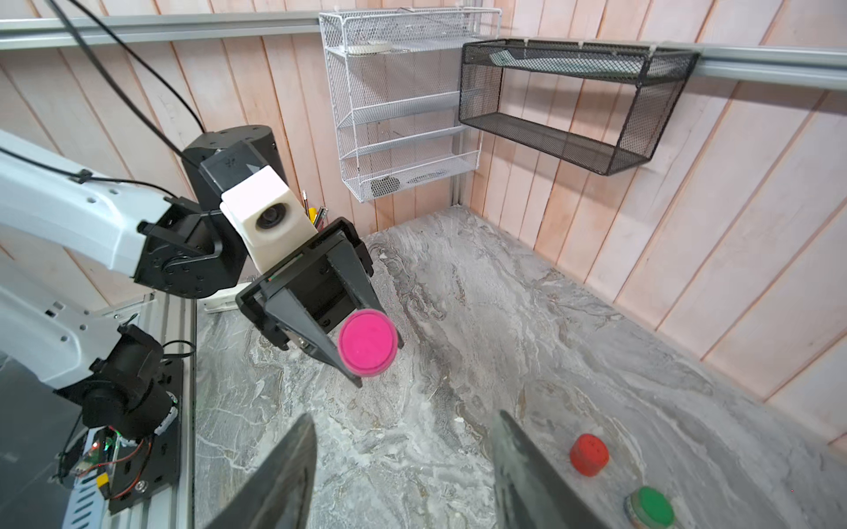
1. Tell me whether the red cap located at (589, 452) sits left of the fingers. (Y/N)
N.
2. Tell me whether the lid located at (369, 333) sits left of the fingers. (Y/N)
Y.
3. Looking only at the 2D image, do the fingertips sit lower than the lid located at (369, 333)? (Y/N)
Y.
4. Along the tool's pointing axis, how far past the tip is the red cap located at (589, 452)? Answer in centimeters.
15.7 cm.
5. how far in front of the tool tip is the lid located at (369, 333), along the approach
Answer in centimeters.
6.6 cm.
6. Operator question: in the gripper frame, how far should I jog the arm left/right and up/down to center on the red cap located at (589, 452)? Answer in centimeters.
Right: 21.5 cm, down: 25.8 cm.
